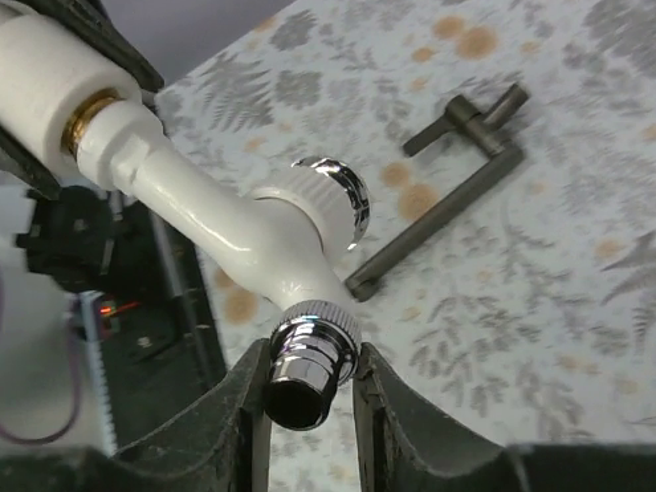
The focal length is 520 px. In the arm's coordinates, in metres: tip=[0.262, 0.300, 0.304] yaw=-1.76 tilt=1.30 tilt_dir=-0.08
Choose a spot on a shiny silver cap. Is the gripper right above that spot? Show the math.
Shiny silver cap: at (316, 340)
Going straight down, the gripper lands at: (313, 353)
Gap right in the picture ≈ 0.010 m
Gap up in the picture ≈ -0.003 m
Picture right, in the arm's axes = (cos(yaw), sin(yaw)) = (cos(-1.76), sin(-1.76)) = (-0.188, -0.982)
Picture up, in the arm's axes = (-sin(yaw), cos(yaw)) = (0.982, -0.188)
Move = gap right · picture right + gap up · picture up = 0.010 · (-0.188, -0.982) + (-0.003) · (0.982, -0.188) = (-0.005, -0.009) m
Goal = tip + move = (0.262, 0.300) + (-0.005, -0.009) = (0.257, 0.291) m
Distance to move = √((-0.005)² + (-0.009)²) = 0.010 m
Lined up (within 0.02 m)? 0.010 < 0.02, so yes
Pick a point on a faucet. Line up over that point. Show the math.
Faucet: at (53, 92)
Going straight down, the gripper lands at: (313, 353)
Gap right in the picture ≈ -0.049 m
Gap up in the picture ≈ 0.062 m
Picture right, in the arm's axes = (cos(yaw), sin(yaw)) = (cos(-1.76), sin(-1.76)) = (-0.188, -0.982)
Picture up, in the arm's axes = (-sin(yaw), cos(yaw)) = (0.982, -0.188)
Move = gap right · picture right + gap up · picture up = -0.049 · (-0.188, -0.982) + 0.062 · (0.982, -0.188) = (0.070, 0.036) m
Goal = tip + move = (0.262, 0.300) + (0.070, 0.036) = (0.332, 0.336) m
Distance to move = √(0.070² + 0.036²) = 0.079 m
Lined up already (within 0.02 m)? 0.079 ≥ 0.02, so no
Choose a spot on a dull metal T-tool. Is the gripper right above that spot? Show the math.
Dull metal T-tool: at (463, 118)
Going straight down, the gripper lands at: (313, 353)
Gap right in the picture ≈ 0.039 m
Gap up in the picture ≈ 0.279 m
Picture right, in the arm's axes = (cos(yaw), sin(yaw)) = (cos(-1.76), sin(-1.76)) = (-0.188, -0.982)
Picture up, in the arm's axes = (-sin(yaw), cos(yaw)) = (0.982, -0.188)
Move = gap right · picture right + gap up · picture up = 0.039 · (-0.188, -0.982) + 0.279 · (0.982, -0.188) = (0.267, -0.091) m
Goal = tip + move = (0.262, 0.300) + (0.267, -0.091) = (0.529, 0.209) m
Distance to move = √(0.267² + (-0.091)²) = 0.282 m
Lined up (within 0.02 m)? 0.282 ≥ 0.02, so no
